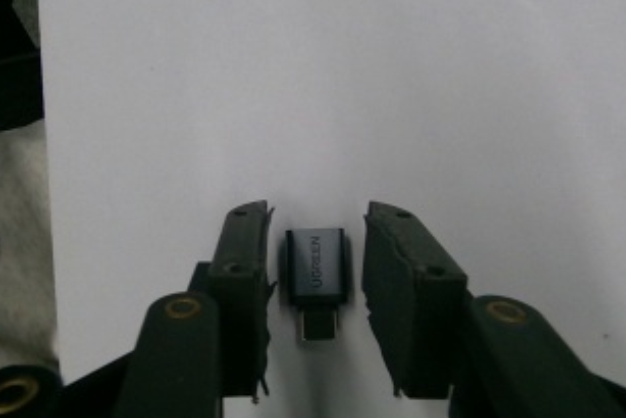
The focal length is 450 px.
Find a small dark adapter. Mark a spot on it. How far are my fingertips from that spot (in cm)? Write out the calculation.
Where the fingertips would meet: at (307, 229), depth: about 11.2 cm
Small dark adapter: at (313, 245), depth: about 10.6 cm
Ahead = object depth - fingertip depth = 10.6 - 11.2 = -0.6 cm
Right of the fingertips: about 0.1 cm
Down from the fingertips: about 0.4 cm
Total distance = sqrt(ahead^2 + right^2 + down^2) = sqrt((-0.6)^2 + 0.1^2 + 0.4^2) = 0.7 cm
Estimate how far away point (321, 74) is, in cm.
12.7
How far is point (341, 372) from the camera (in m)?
0.106
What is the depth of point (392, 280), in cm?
7.6
